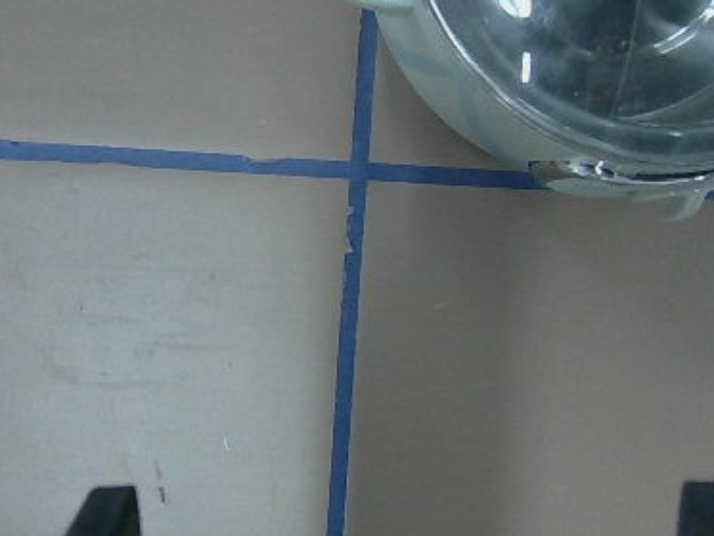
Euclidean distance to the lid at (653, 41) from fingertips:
36 centimeters.
